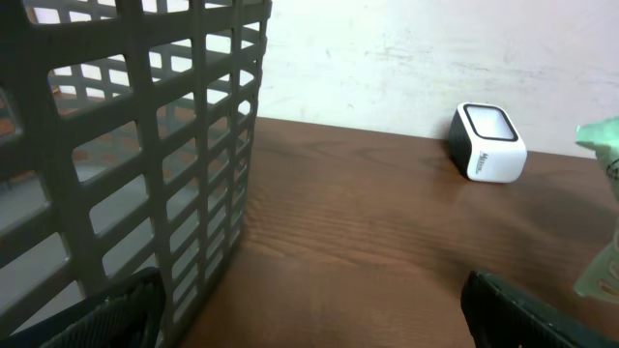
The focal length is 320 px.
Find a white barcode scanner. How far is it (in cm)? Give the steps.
Pixel: (486, 144)
Edge pixels: (447, 139), (525, 146)
Size in the image = √((525 − 447)² + (146 − 139)²) = 78 px
True size ≈ 11.9 cm
Depth = focal length × true size ÷ size in the image = 320 × 11.9 ÷ 78 = 48.8 cm
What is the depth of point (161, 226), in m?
0.151
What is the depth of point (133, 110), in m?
0.112
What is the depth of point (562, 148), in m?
0.596
